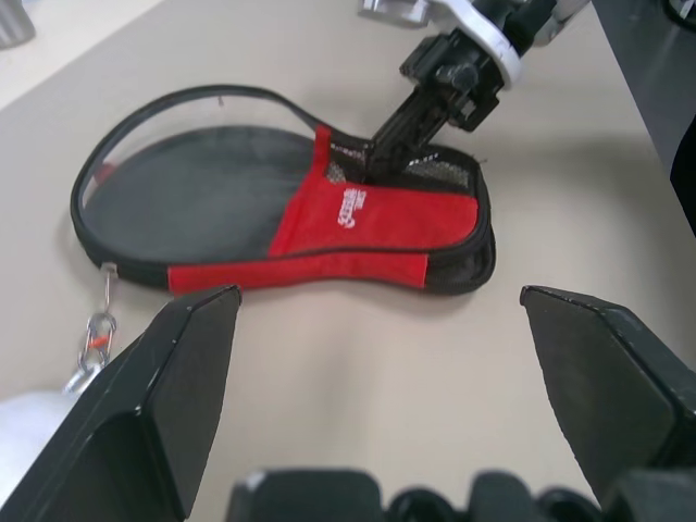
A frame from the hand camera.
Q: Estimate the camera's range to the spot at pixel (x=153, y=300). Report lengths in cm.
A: ~24.1 cm
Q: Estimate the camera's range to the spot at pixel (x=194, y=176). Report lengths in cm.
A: ~30.7 cm
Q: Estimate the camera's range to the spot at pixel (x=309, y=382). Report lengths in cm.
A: ~20.5 cm
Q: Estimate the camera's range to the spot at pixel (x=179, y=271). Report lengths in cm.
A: ~23.5 cm
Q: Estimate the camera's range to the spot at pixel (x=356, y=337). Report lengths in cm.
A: ~22.2 cm
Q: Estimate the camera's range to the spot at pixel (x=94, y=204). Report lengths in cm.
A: ~28.8 cm
